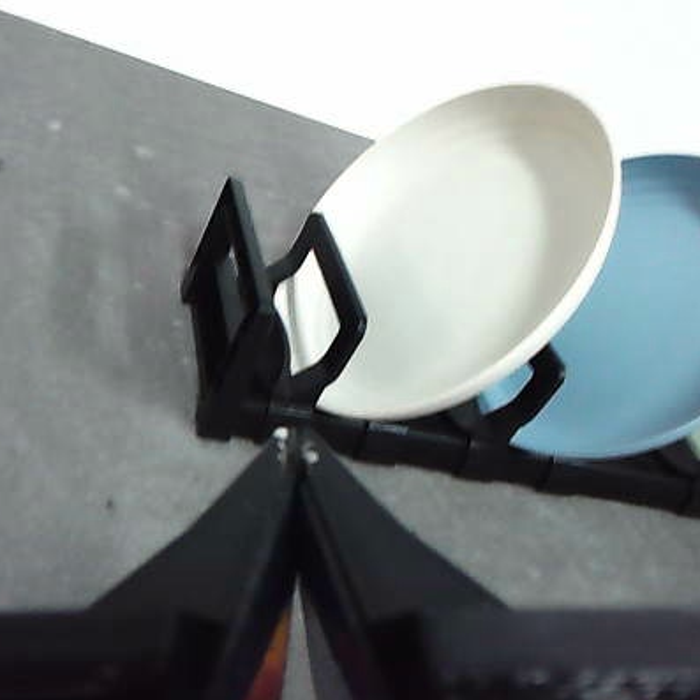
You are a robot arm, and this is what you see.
Operator: Estimate the left/right move needed to align the gripper with the rack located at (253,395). Report lengths in cm. No need to be exact. Just the number. Count right as positive.
Robot: -2
Operator: Is the large round matte cream plate located at (471,223) less than 10 centimeters from where the fingers end? (Y/N)
Robot: N.
Operator: From fingertips to the blue plate located at (683,321), what's the distance? Report lengths in cm. No need to be exact. Just the number.
Robot: 38
